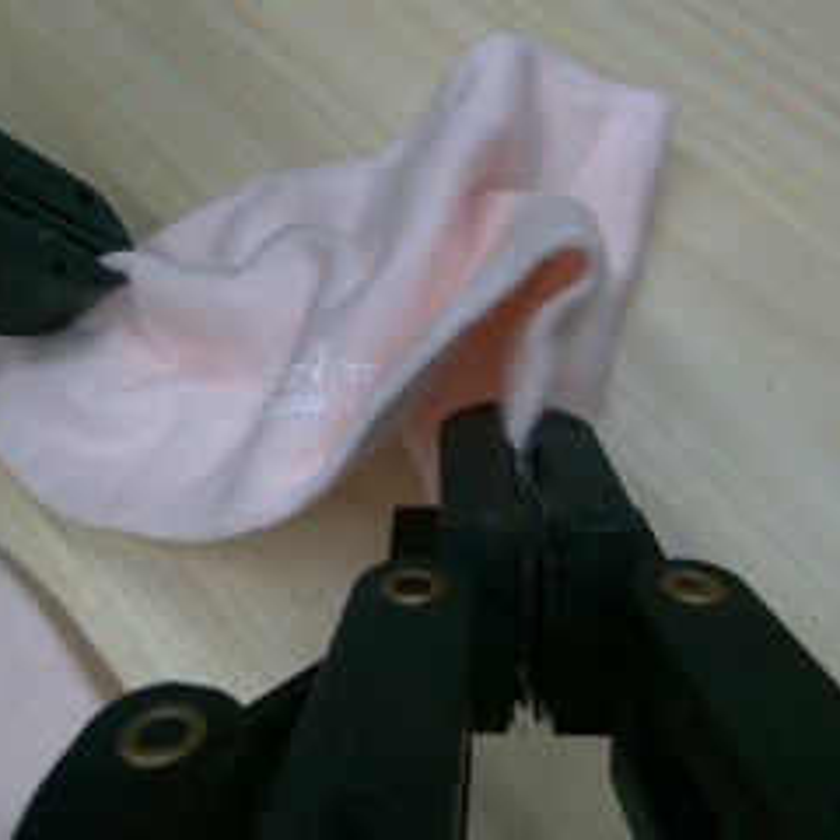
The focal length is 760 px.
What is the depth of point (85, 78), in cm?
16.7
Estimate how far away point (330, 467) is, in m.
0.088
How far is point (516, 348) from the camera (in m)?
0.098
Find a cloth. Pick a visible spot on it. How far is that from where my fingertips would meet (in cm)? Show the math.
Where the fingertips would meet: at (503, 463), depth ≈ 11.2 cm
Cloth: at (390, 288), depth ≈ 9.8 cm
Ahead = object depth - fingertip depth = 9.8 - 11.2 = -1.4 cm
Right of the fingertips ≈ -1.6 cm
Down from the fingertips ≈ -2.3 cm
Total distance = √(ahead² + right² + down²) = √((-1.4)² + (-1.6)² + (-2.3)²) = 3.1 cm
